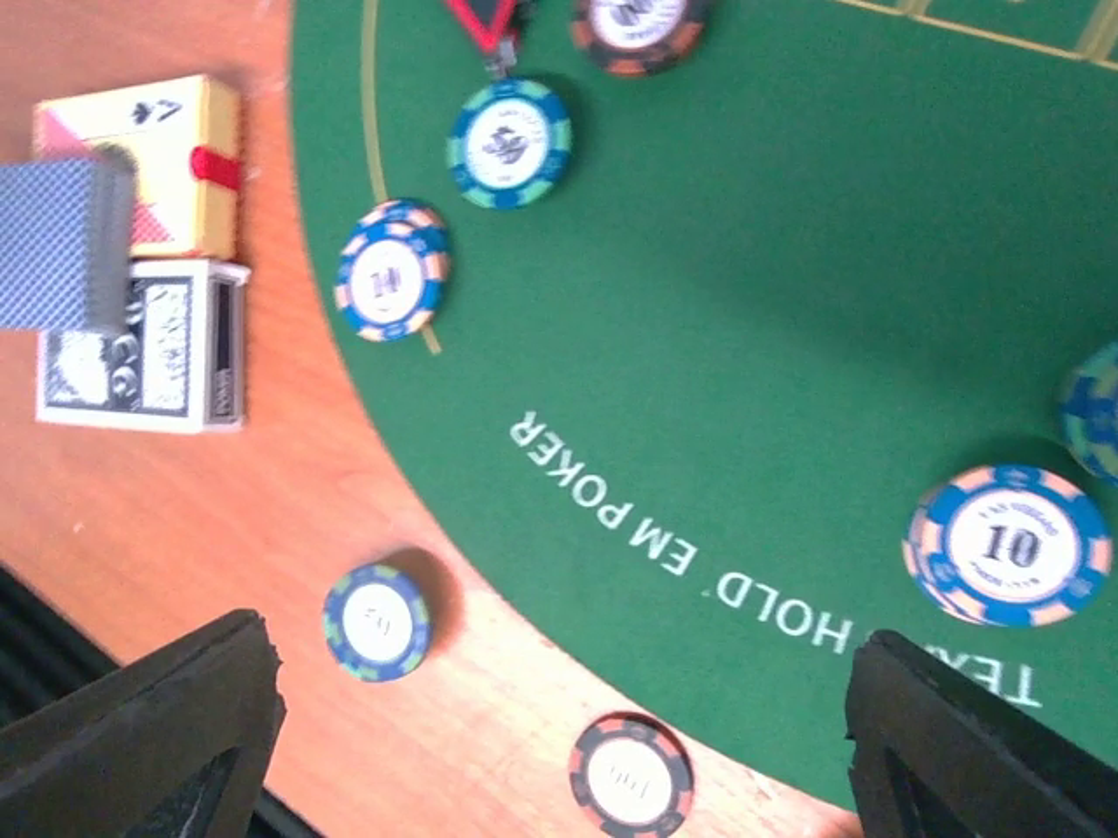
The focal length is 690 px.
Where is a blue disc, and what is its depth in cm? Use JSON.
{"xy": [374, 615], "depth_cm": 23.4}
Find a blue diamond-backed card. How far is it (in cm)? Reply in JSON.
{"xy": [63, 208], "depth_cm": 24.9}
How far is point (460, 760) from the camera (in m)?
0.239
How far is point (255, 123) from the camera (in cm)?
26.5
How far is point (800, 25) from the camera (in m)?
0.195
